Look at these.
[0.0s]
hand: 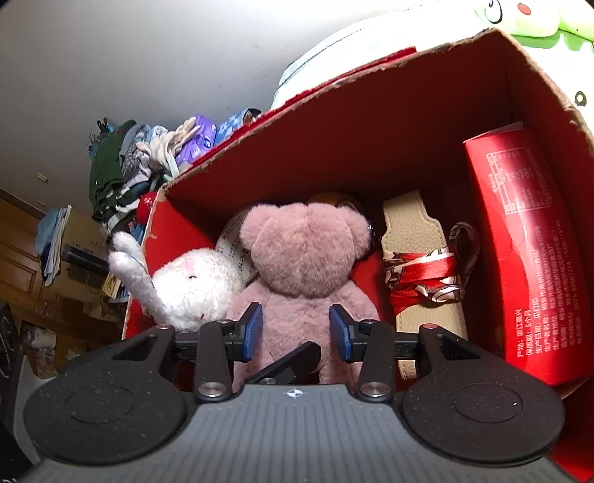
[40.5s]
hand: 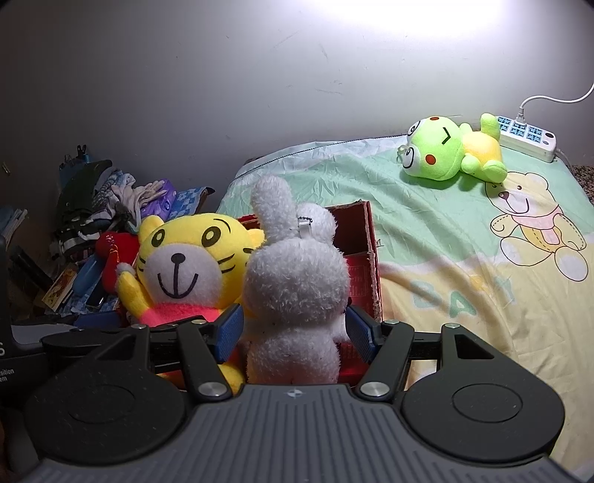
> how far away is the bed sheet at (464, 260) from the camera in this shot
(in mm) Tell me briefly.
The bed sheet at (464, 260) sits about 317 mm away.
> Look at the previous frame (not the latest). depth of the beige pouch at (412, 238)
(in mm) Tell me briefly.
Close to 173 mm.
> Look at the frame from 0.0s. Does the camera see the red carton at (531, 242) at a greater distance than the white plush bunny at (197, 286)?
no
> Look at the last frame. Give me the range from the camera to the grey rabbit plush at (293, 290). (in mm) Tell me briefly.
The camera is 172 mm from the grey rabbit plush at (293, 290).
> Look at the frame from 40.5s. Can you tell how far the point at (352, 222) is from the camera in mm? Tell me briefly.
The point at (352, 222) sits about 281 mm away.
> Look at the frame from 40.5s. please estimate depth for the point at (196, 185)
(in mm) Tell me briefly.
The depth is 803 mm.
